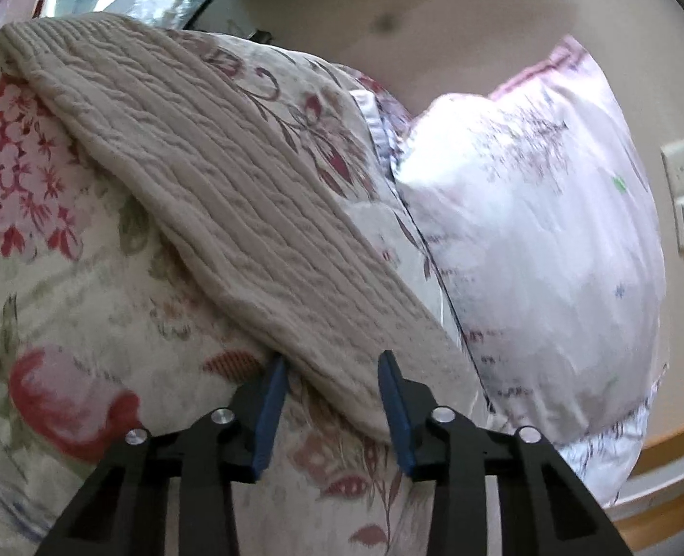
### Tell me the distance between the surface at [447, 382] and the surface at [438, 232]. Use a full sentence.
The surface at [447, 382] and the surface at [438, 232] are 141 millimetres apart.

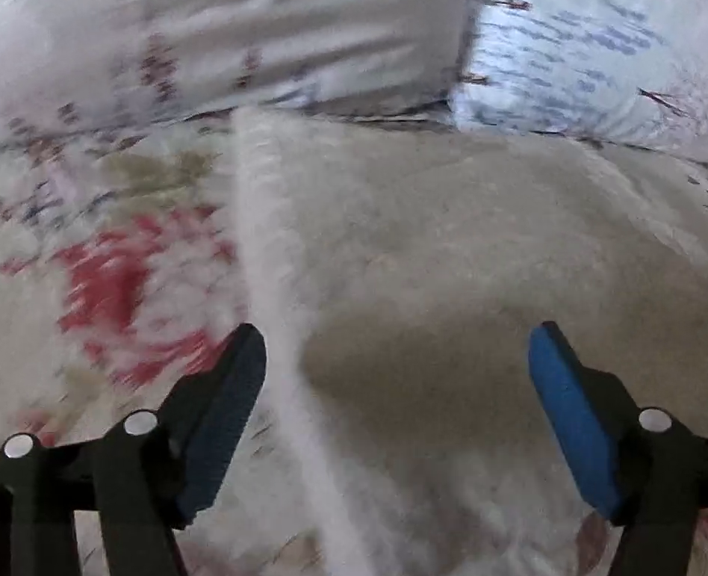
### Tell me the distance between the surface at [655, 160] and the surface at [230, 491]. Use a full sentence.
The surface at [655, 160] and the surface at [230, 491] are 446 millimetres apart.

